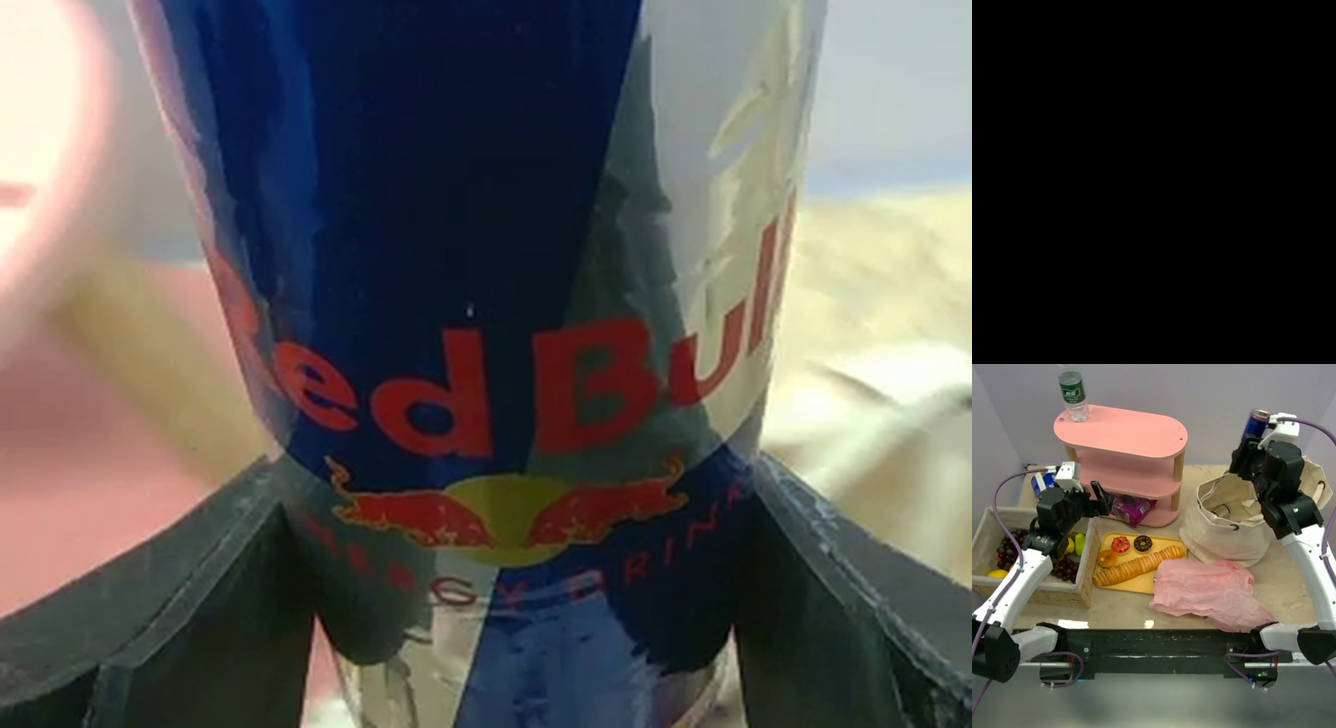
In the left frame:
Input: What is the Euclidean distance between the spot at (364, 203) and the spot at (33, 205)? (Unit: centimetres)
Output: 22.8
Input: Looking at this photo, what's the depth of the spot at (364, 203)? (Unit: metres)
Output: 0.078
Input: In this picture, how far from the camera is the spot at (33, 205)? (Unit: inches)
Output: 11.0
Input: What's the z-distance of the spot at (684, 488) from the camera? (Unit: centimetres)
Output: 10.7
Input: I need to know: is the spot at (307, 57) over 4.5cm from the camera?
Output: yes
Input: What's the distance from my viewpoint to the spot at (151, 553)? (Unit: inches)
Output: 4.1
